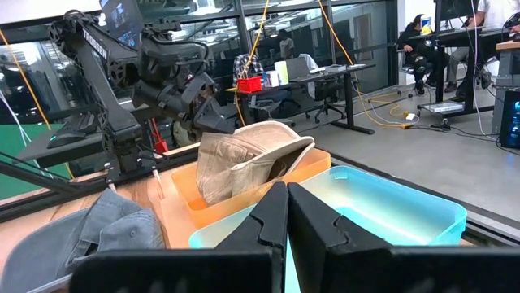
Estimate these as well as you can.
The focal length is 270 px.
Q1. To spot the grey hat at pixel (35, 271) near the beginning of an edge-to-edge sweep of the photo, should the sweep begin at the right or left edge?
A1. left

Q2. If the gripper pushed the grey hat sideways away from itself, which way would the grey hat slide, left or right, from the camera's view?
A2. left

